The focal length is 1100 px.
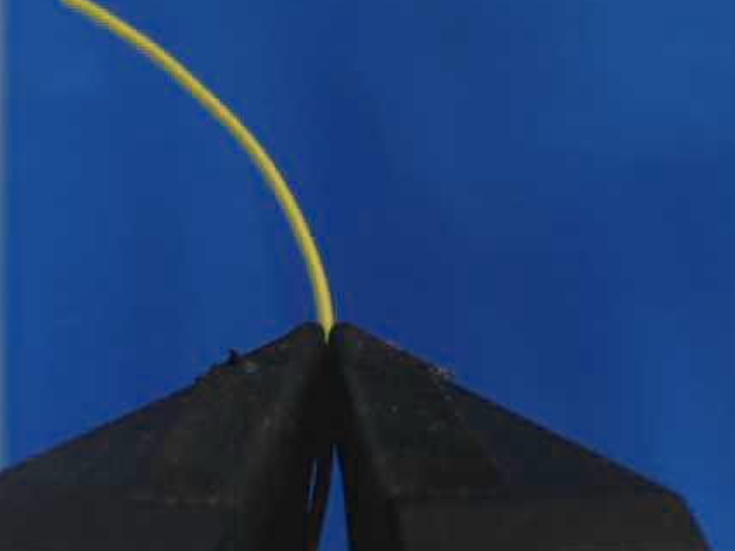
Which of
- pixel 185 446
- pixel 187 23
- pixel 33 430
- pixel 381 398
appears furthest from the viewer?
pixel 187 23

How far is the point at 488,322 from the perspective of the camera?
29.5 centimetres

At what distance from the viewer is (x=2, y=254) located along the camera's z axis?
28.2cm

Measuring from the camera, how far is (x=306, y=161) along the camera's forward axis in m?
0.301

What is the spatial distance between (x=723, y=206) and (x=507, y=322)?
6.9 centimetres

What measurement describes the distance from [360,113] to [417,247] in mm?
41

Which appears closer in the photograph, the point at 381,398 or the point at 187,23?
the point at 381,398

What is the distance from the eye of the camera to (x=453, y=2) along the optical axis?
310mm

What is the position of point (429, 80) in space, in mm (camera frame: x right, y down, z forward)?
(17, -54, 306)

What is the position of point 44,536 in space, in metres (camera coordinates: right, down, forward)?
(-0.021, 0.017, 0.071)

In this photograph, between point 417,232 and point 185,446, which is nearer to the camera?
point 185,446

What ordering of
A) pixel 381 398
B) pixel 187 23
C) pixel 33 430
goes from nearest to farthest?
pixel 381 398, pixel 33 430, pixel 187 23

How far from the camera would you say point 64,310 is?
280 millimetres

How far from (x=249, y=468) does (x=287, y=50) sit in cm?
23.5

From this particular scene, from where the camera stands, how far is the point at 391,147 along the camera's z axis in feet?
0.992

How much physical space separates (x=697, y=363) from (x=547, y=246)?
5.1 cm

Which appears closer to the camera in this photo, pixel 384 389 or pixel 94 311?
pixel 384 389

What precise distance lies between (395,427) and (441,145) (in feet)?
0.688

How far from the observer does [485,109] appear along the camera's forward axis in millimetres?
306

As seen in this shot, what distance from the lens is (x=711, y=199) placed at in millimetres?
308

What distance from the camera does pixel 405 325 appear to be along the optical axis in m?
0.293

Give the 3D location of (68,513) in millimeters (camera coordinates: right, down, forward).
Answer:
(-20, 16, 73)

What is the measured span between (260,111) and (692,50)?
0.122 meters
